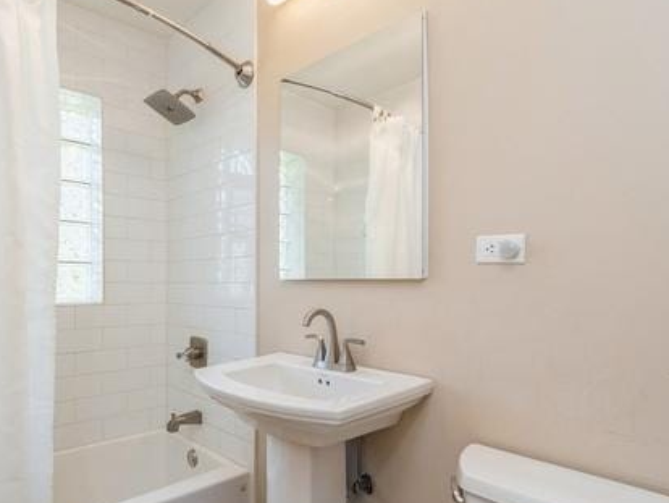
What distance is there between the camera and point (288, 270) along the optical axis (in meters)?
1.63

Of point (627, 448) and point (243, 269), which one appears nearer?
point (627, 448)

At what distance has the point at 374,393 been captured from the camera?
3.55ft

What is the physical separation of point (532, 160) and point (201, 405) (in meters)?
1.69

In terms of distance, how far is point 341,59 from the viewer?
1.54m

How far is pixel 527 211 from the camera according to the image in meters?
1.13

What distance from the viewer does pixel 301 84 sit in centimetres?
165

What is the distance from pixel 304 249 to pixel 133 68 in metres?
1.41

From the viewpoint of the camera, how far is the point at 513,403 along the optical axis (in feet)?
3.64

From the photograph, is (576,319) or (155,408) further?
(155,408)

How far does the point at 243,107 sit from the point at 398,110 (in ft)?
2.53

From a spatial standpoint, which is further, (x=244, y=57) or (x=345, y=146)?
(x=244, y=57)

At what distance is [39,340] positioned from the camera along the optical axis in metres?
1.15

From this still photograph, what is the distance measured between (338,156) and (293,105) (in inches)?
12.0

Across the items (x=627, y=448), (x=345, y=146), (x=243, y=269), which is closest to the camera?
(x=627, y=448)

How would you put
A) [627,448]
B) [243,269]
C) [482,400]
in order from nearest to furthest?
1. [627,448]
2. [482,400]
3. [243,269]

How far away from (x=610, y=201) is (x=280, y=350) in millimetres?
1117

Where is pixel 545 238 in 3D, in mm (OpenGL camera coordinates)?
(473, 22, -1095)

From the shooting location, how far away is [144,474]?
2025 mm

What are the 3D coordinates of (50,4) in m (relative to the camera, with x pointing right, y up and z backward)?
(-0.86, 0.74, -1.28)

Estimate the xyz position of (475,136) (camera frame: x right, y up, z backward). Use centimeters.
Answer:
(35, 29, -123)

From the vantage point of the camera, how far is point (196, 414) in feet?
6.35

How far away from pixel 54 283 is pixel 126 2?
990mm
